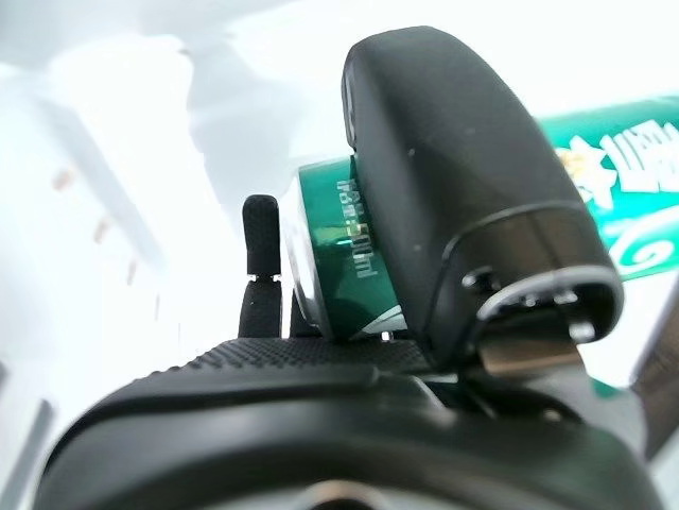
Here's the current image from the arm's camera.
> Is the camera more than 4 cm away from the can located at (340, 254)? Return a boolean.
True
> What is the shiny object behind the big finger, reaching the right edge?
Can
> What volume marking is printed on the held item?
500ml
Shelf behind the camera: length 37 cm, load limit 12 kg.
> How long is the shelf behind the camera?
The shelf behind the camera is 37 cm long.
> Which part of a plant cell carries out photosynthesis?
The chloroplast
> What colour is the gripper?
Black
